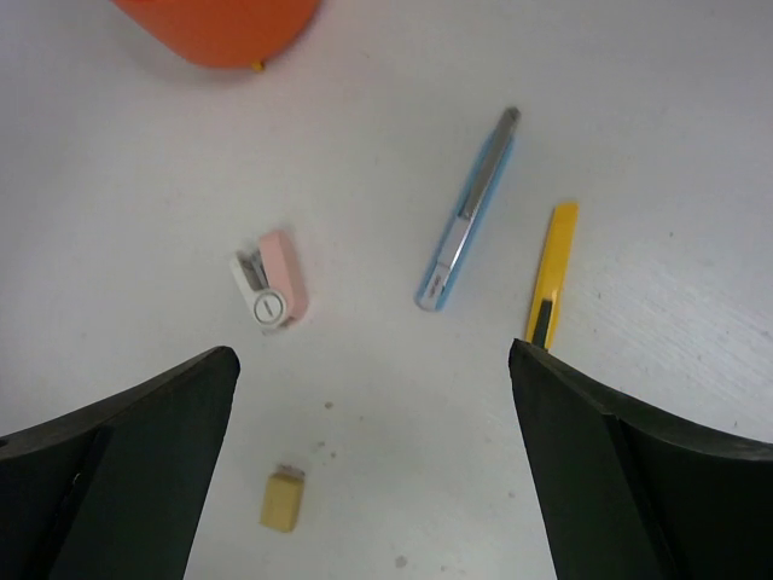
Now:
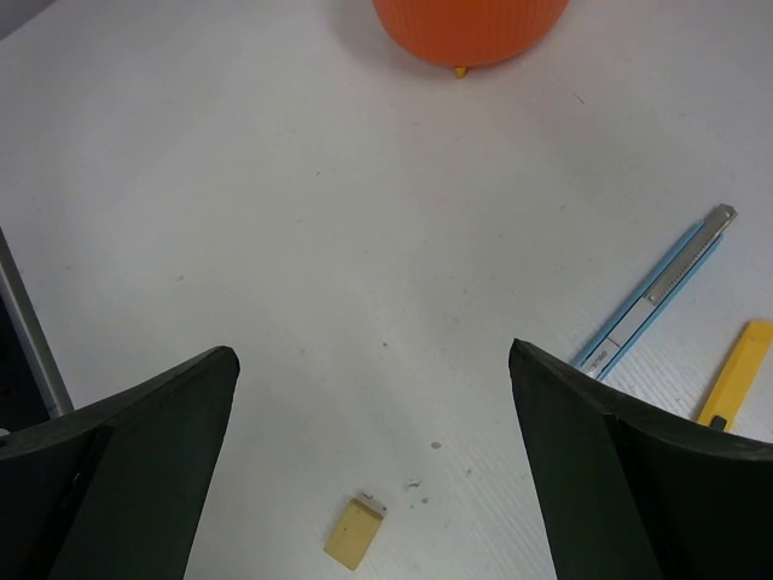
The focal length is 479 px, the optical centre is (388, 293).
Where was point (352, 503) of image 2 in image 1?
[273, 478]
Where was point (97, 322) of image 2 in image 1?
[27, 397]
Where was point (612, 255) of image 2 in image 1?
[428, 187]
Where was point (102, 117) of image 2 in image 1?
out of view
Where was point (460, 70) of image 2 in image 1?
[256, 65]
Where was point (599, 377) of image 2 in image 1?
[440, 300]
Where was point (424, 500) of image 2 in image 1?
[332, 455]
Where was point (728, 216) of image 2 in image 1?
[514, 118]
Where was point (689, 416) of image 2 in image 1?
[527, 307]
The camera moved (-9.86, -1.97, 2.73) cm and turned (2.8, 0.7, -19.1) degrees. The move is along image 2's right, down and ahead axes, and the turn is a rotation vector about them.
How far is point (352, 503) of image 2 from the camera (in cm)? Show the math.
In image 1: (273, 478)
Lens distortion: small
With the camera's turn undone = (273, 478) rotated by (-2.8, -0.7, 19.1) degrees = (205, 455)
Disparity in x = 205 - 352 = -147 px
Pixels from centre = 205 - 388 = -183 px
Depth = (focal length · move right - pixels from centre · move ahead) / disparity = (479 · (-9.86) - (-183) · 2.73) / (-147) = (-4722.94 - (-499.59)) / (-147) = -4223.35 / (-147) = 28.7 cm
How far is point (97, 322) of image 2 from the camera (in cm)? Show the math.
In image 1: (27, 397)
Lens distortion: small
With the camera's turn undone = (27, 397) rotated by (-2.8, -0.7, 19.1) degrees = (-3, 295)
Disparity in x = -3 - 97 = -100 px
Pixels from centre = -3 - 388 = -391 px
Depth = (focal length · move right - pixels from centre · move ahead) / disparity = (479 · (-9.86) - (-391) · 2.73) / (-100) = (-4722.94 - (-1067.43)) / (-100) = -3655.51 / (-100) = 36.6 cm
